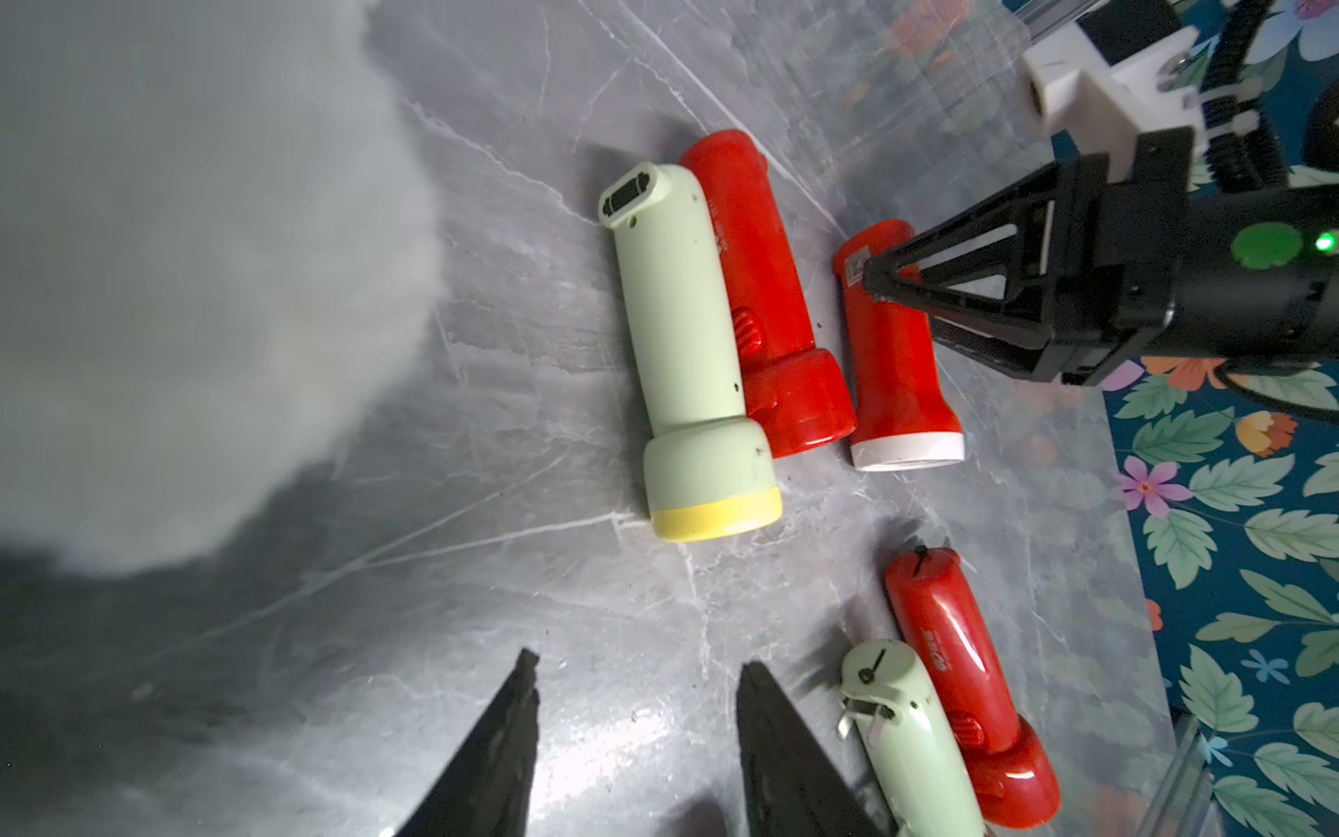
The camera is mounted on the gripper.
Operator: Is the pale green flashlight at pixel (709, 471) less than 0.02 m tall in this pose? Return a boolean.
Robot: false
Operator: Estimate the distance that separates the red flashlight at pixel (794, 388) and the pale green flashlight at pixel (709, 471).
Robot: 0.05 m
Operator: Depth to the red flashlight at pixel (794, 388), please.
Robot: 0.17 m
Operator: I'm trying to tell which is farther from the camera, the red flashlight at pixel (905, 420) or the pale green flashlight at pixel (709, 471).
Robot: the red flashlight
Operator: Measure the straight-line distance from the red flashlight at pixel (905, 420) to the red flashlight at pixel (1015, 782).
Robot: 0.17 m
